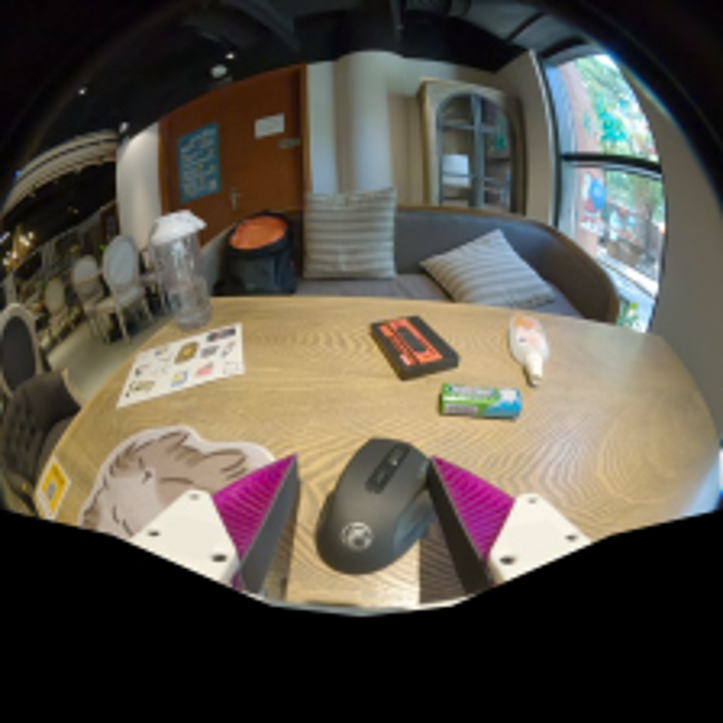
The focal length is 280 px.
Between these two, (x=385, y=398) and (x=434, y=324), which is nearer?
(x=385, y=398)

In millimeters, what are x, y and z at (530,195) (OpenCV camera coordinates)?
(1377, -1346, 1685)

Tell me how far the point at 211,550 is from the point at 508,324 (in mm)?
492

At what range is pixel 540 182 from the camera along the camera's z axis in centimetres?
148.7

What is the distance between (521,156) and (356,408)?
256.1 centimetres

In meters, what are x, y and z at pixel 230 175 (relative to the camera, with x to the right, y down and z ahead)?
(-1.391, -1.956, 2.266)

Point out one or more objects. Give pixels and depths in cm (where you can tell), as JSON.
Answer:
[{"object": "dark red-framed box", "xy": [411, 343], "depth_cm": 36.5}, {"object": "pale cat-shaped mat", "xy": [137, 485], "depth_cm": 19.5}, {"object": "printed sheet", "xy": [179, 363], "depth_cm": 38.0}, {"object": "dark grey computer mouse", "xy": [376, 511]}, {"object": "round wooden table", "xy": [324, 405], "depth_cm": 30.0}, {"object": "small green packet", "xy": [479, 401], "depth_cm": 26.6}]

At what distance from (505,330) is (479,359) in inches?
4.33

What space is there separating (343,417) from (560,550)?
0.242 meters

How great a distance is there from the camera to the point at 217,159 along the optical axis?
2.128m

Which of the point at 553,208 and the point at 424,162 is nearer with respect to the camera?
the point at 553,208

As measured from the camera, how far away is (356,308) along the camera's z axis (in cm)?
49.4

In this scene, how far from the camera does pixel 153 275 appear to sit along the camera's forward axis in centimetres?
226.3

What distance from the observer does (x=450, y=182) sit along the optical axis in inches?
72.31

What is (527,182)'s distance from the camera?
5.492ft

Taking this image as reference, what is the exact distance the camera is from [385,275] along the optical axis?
1.237 m

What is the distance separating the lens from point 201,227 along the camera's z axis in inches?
15.83

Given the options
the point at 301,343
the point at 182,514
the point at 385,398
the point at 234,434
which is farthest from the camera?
the point at 301,343
